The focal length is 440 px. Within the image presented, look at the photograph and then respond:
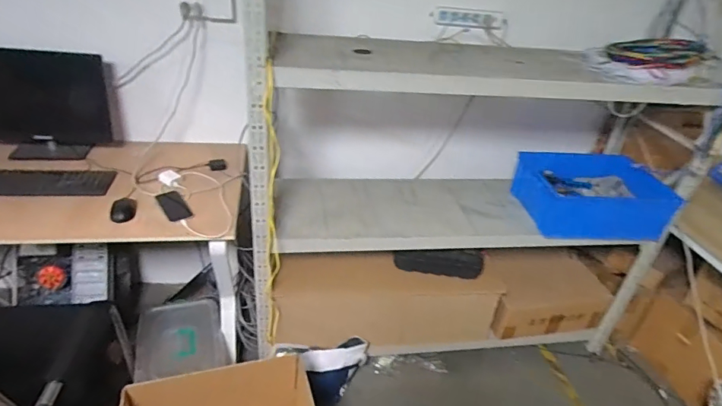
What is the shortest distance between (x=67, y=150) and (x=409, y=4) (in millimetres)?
1293

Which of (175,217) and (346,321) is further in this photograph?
(346,321)

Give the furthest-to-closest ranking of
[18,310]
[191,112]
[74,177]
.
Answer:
[191,112]
[74,177]
[18,310]

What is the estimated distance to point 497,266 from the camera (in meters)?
1.669

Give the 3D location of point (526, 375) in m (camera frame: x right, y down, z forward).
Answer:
(0.686, 0.715, 1.814)

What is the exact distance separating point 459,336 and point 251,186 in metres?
1.049

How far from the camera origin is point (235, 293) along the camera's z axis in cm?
163.8

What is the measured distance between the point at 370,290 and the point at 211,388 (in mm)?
630

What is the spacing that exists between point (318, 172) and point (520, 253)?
0.887 meters

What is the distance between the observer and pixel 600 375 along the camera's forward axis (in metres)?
1.941

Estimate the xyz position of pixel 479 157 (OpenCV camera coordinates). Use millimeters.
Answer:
(522, -199, 1920)

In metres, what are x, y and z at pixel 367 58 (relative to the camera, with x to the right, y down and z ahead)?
(0.019, -0.423, 1.282)

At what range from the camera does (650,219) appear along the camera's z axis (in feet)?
5.254

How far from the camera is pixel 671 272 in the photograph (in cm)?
191.3

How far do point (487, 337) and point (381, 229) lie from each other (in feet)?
2.302

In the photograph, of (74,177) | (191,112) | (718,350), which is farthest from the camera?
(718,350)

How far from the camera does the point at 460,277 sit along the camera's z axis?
1661 mm

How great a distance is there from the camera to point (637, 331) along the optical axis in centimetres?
201.8

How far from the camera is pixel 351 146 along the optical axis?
6.174 feet

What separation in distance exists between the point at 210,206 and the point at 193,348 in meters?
0.514

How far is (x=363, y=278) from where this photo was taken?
1.624 m

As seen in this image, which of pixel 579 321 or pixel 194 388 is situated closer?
pixel 194 388

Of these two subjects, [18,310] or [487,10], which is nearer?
[18,310]
